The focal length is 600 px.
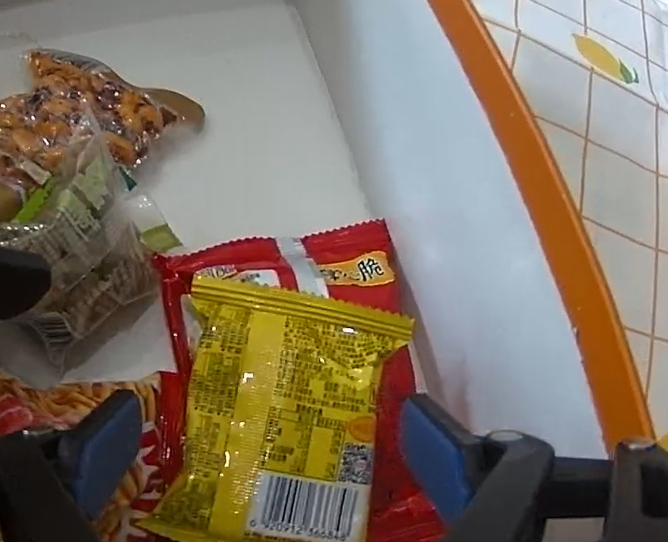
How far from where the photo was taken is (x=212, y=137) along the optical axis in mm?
251

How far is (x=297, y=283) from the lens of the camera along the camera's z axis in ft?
0.70

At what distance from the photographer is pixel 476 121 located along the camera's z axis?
159mm

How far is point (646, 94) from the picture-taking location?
0.33m

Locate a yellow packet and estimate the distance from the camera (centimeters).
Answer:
[291, 388], 17.7 centimeters

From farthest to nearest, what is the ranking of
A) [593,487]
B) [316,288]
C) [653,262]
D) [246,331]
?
[653,262]
[316,288]
[246,331]
[593,487]

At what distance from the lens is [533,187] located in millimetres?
143

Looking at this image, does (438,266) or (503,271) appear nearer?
(503,271)

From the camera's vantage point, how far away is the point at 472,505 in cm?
7.9

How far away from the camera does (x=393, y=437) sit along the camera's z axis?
0.20m

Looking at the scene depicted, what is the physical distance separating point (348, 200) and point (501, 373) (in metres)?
0.11

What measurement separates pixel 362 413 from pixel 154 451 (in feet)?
0.21

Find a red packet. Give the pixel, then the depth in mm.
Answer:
(348,266), 226 mm

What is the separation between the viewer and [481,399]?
7.24 inches

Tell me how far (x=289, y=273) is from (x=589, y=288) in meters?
0.11

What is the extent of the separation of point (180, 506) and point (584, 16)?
0.36m

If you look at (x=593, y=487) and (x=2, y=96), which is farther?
(x=2, y=96)

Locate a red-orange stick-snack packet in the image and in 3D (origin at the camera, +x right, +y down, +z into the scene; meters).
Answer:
(40, 412), at (-0.082, 0.040, 0.154)

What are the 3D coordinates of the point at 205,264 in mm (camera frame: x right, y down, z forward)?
(-46, -2, 215)

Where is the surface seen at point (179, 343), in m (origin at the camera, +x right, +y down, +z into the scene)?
(-0.055, 0.026, 0.212)
